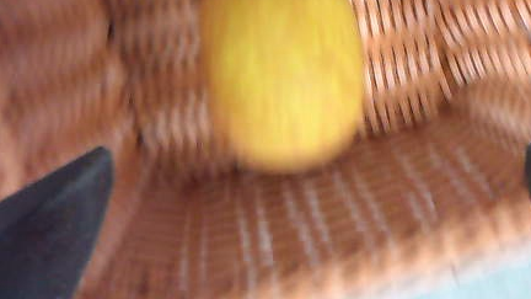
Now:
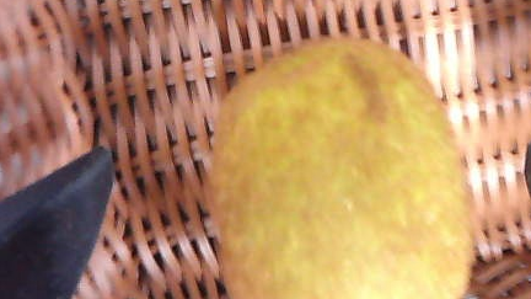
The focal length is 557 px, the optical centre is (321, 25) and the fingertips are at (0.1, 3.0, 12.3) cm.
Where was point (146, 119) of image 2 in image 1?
[146, 27]
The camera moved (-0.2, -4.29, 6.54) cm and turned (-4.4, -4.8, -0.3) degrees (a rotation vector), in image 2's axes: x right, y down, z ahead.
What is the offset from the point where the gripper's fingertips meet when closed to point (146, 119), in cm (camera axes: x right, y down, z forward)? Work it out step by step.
Match in image 1: (146, 27)
Lens distortion: small
With the camera's turn undone = (146, 27) rotated by (4.4, 4.8, 0.3) degrees = (196, -16)
Shift in y = -16 - 119 = -135 px
Pixels from centre = -16 - 25 = -41 px
Depth = (focal length * move down - pixels from centre * move ahead) / shift = (557 * (-4.29) - (-41) * 6.54) / (-135) = (-2389.53 - (-268.14)) / (-135) = -2121.39 / (-135) = 15.7 cm
Right of the camera = (x - centre x) * depth / focal length = (146 - 321) * 15.7 / 557 = -4.9 cm
Down from the camera = (y - centre y) * depth / focal length = (119 - 25) * 15.7 / 557 = 2.6 cm
From the fingertips = (right, down, depth) - fingertips = (-4.9, 2.6, 15.7) - (0.1, 3.0, 12.3) = (-5.0, -0.4, 3.4) cm
Between the fingers? no
